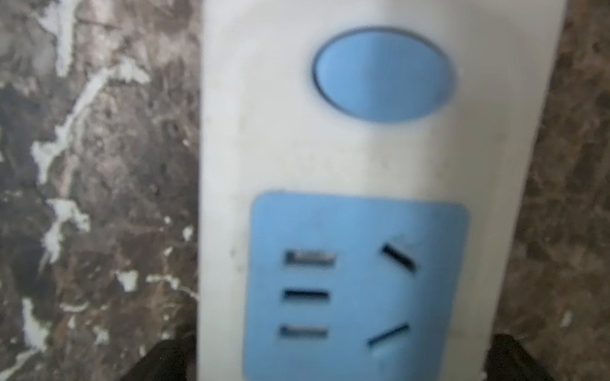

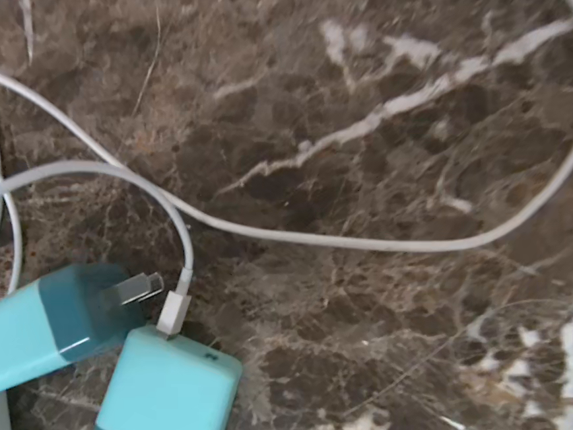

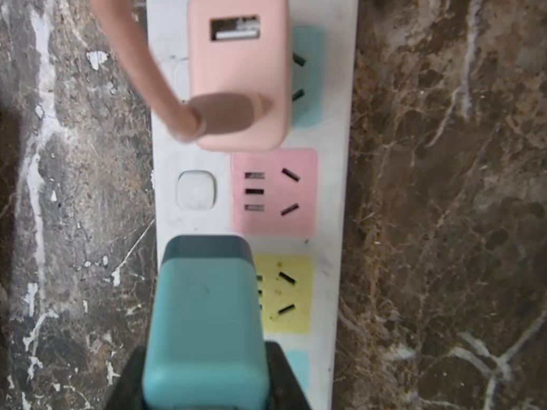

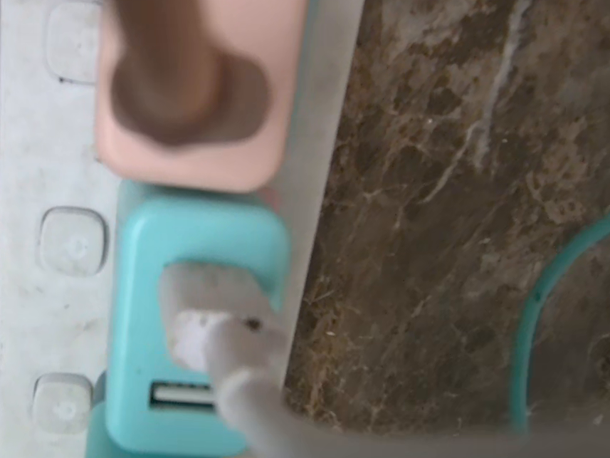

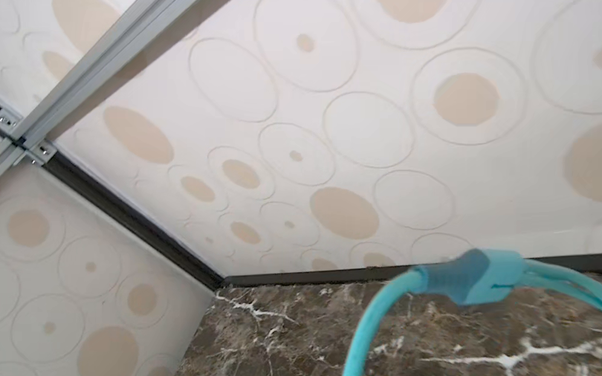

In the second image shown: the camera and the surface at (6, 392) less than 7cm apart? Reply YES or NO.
NO

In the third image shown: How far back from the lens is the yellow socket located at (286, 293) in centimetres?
Approximately 15.8cm.

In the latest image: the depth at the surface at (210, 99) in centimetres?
Approximately 50.8cm.

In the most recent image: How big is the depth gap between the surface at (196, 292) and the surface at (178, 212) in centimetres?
Around 14.2cm, I think.

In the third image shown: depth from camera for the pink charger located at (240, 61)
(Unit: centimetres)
Estimated at 8.5cm.

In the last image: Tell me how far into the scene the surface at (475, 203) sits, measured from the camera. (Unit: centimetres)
It's 45.7cm away.

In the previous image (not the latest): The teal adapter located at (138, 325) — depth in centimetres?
6.7cm from the camera.

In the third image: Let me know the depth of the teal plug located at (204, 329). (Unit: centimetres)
Around 8.0cm.

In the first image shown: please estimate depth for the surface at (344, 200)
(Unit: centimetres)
6.1cm, roughly.

